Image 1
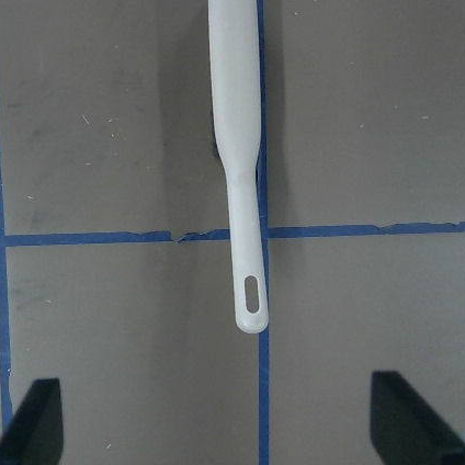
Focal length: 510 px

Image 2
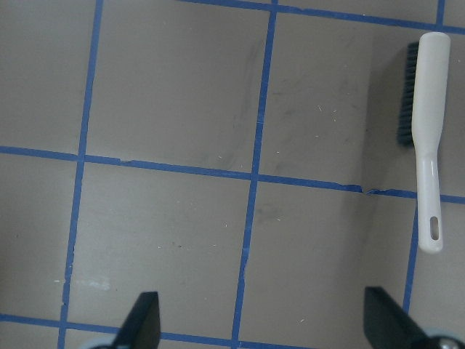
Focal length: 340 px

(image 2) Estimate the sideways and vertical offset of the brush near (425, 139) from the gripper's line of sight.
right by 22.5 centimeters; up by 7.6 centimeters

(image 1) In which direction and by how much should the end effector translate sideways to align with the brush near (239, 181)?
right by 3.7 centimeters

